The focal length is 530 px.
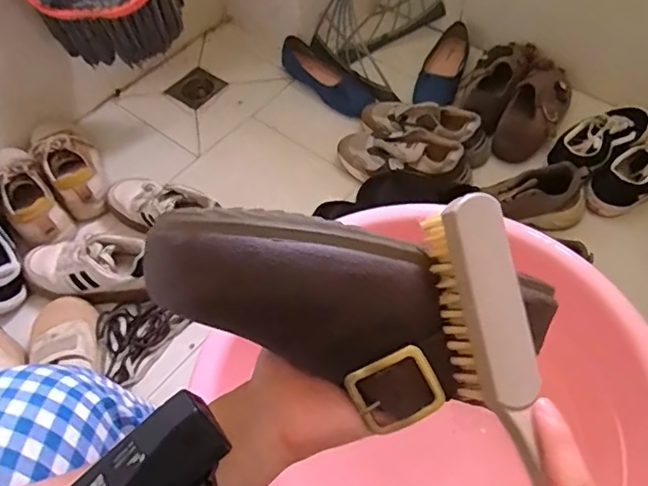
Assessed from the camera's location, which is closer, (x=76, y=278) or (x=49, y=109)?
(x=76, y=278)

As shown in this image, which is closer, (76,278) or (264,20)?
(76,278)

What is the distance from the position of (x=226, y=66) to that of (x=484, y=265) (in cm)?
111.5

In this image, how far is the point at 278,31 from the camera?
3.942 feet

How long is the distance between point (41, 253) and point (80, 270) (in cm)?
10.9

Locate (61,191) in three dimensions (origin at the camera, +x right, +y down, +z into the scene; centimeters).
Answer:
(-46.8, -9.2, 97.4)

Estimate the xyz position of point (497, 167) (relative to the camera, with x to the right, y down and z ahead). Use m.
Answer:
(0.339, -0.146, 1.010)

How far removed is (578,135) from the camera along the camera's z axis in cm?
94.7

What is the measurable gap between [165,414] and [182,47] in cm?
120.6

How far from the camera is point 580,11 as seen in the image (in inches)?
40.56

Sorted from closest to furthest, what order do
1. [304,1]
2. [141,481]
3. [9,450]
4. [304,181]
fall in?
[141,481] < [9,450] < [304,181] < [304,1]

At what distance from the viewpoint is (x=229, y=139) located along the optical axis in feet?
3.61

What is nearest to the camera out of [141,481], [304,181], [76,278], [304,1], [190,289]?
[141,481]

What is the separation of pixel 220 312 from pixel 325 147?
0.82 metres

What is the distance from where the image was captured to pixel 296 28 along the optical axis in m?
1.18

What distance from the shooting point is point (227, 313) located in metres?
0.27

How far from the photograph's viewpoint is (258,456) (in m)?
0.28

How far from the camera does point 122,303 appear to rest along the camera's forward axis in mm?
895

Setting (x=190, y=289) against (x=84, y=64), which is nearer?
(x=190, y=289)

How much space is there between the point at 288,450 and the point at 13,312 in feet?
2.62

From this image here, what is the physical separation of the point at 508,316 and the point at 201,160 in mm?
905

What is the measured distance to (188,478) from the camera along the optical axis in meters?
0.24

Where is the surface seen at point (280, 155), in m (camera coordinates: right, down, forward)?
(-0.086, -0.174, 1.057)
